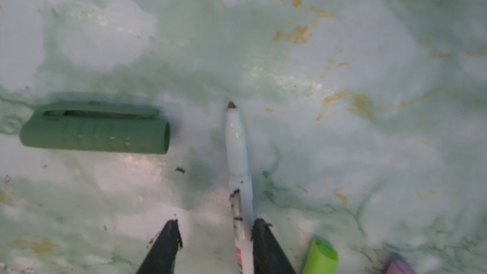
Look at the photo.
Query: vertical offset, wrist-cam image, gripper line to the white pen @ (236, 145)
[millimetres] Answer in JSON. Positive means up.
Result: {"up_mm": 32}
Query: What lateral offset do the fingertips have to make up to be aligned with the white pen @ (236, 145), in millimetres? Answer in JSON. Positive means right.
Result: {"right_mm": 10}
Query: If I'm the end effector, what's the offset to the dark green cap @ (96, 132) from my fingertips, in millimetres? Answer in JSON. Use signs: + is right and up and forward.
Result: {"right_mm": -44, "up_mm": 40, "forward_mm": 11}
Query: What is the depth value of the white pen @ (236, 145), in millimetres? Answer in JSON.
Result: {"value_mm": 92}
